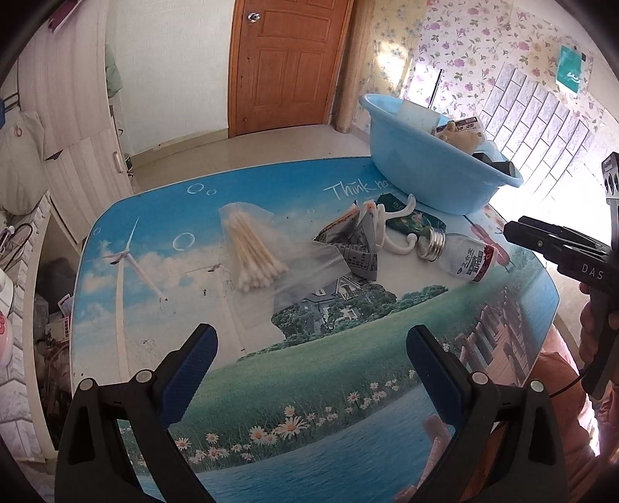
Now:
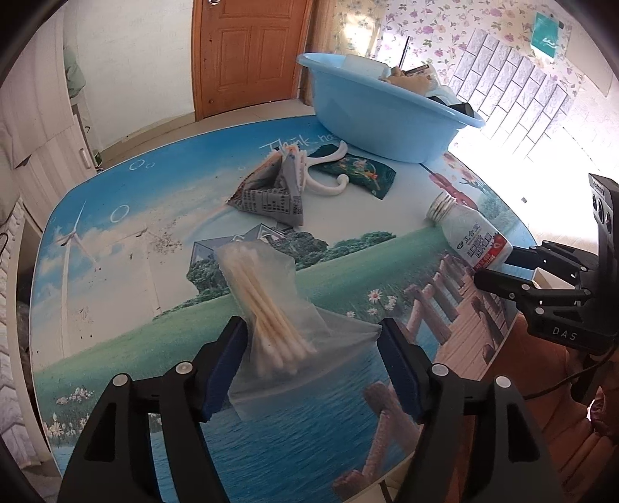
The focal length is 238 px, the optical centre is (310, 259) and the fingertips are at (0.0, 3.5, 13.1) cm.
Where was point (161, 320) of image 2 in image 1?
[247, 362]
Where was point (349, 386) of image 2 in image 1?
[412, 418]
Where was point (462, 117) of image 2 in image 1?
[504, 176]
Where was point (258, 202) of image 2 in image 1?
[340, 256]
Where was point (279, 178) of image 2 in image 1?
[359, 234]
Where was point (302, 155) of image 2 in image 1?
[379, 213]
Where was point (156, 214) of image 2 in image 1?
[228, 249]
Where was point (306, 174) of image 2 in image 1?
[385, 234]
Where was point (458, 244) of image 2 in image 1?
[495, 295]
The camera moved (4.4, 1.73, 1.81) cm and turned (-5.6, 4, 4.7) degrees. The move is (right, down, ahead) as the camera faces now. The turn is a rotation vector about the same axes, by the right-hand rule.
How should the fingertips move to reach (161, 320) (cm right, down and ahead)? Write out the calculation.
Same point in image 1: (247, 362)
Lens distortion: too large to triangulate
Depth: about 11.7 cm
Right of the camera: about -8.8 cm
Down from the camera: about 3.6 cm
From the fingertips = (right, down, depth) - fingertips = (-8.8, 3.6, 11.7) - (0.0, 3.5, 13.1) = (-8.8, 0.1, -1.4) cm
If I closed now, would that point be between the fingertips? no
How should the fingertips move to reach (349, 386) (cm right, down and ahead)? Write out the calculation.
Same point in image 1: (412, 418)
Lens distortion: too large to triangulate
Depth: about 11.2 cm
Right of the camera: about 2.0 cm
Down from the camera: about 6.7 cm
From the fingertips = (right, down, depth) - fingertips = (2.0, 6.7, 11.2) - (0.0, 3.5, 13.1) = (2.0, 3.2, -1.9) cm
If I closed now, would that point be between the fingertips? no
